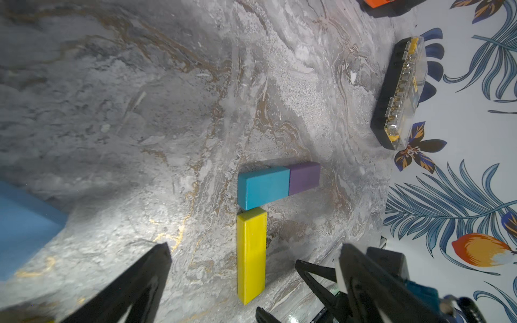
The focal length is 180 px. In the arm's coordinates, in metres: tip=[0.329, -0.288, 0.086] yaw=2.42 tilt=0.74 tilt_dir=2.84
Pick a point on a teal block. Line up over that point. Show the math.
Teal block: at (262, 187)
Going straight down, the gripper lands at: (197, 204)
Error right in the image ≈ 0.059 m
Error up in the image ≈ 0.004 m
Image right, in the arm's axes = (cos(yaw), sin(yaw)) = (cos(2.42), sin(2.42)) = (-0.751, 0.661)
Image up, in the arm's axes = (-sin(yaw), cos(yaw)) = (-0.661, -0.751)
Move = error right * image right + error up * image up = 0.059 * (-0.751, 0.661) + 0.004 * (-0.661, -0.751) = (-0.047, 0.036) m
Target = tip + move = (0.329, -0.288) + (-0.047, 0.036) = (0.282, -0.252) m
Distance to move = sqrt((-0.047)^2 + 0.036^2) = 0.059 m
Lined up before moving (within 0.02 m)? 0.059 >= 0.02, so no
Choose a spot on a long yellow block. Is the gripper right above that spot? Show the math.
Long yellow block: at (250, 254)
Going straight down, the gripper lands at: (197, 204)
Error right in the image ≈ 0.045 m
Error up in the image ≈ -0.059 m
Image right, in the arm's axes = (cos(yaw), sin(yaw)) = (cos(2.42), sin(2.42)) = (-0.751, 0.661)
Image up, in the arm's axes = (-sin(yaw), cos(yaw)) = (-0.661, -0.751)
Move = error right * image right + error up * image up = 0.045 * (-0.751, 0.661) + (-0.059) * (-0.661, -0.751) = (0.005, 0.074) m
Target = tip + move = (0.329, -0.288) + (0.005, 0.074) = (0.334, -0.214) m
Distance to move = sqrt(0.005^2 + 0.074^2) = 0.074 m
Lined up (within 0.02 m)? 0.074 >= 0.02, so no
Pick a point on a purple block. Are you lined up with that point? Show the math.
Purple block: at (304, 178)
Going straight down, the gripper lands at: (197, 204)
Error right in the image ≈ 0.124 m
Error up in the image ≈ 0.000 m
Image right, in the arm's axes = (cos(yaw), sin(yaw)) = (cos(2.42), sin(2.42)) = (-0.751, 0.661)
Image up, in the arm's axes = (-sin(yaw), cos(yaw)) = (-0.661, -0.751)
Move = error right * image right + error up * image up = 0.124 * (-0.751, 0.661) + 0.000 * (-0.661, -0.751) = (-0.093, 0.082) m
Target = tip + move = (0.329, -0.288) + (-0.093, 0.082) = (0.236, -0.206) m
Distance to move = sqrt((-0.093)^2 + 0.082^2) = 0.124 m
Lined up (within 0.02 m)? 0.124 >= 0.02, so no
